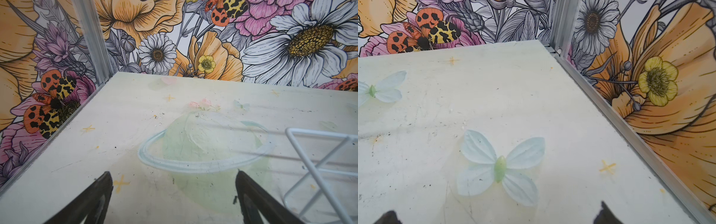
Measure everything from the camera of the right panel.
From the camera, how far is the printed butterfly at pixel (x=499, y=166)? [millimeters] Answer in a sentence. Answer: By my estimate, the printed butterfly at pixel (x=499, y=166) is 219 mm from the camera.
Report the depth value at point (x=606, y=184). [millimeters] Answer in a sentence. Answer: Relative to the camera, point (x=606, y=184) sits at a depth of 232 mm.
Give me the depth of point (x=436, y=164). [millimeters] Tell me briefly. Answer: The distance between the lens and point (x=436, y=164) is 207 mm.
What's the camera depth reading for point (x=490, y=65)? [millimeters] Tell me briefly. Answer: In camera coordinates, point (x=490, y=65) has a depth of 364 mm.
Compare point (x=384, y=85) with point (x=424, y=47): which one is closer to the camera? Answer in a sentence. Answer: Looking at point (x=384, y=85) and point (x=424, y=47), the camera sits closer to point (x=384, y=85).
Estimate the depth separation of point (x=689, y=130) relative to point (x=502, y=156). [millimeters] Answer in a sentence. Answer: Measured from the camera, point (x=689, y=130) sits behind point (x=502, y=156) by 70 mm.
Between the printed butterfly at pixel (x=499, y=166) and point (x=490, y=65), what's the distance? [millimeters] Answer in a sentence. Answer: The Euclidean distance from the printed butterfly at pixel (x=499, y=166) to point (x=490, y=65) measures 206 mm.
